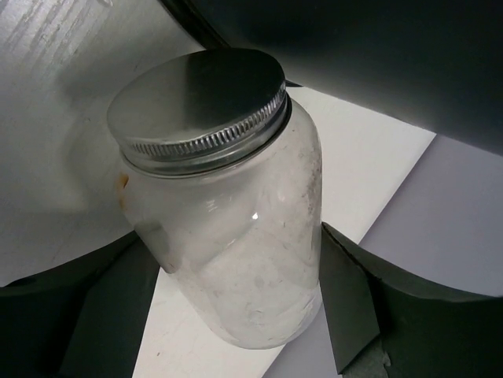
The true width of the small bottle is 6 centimetres.
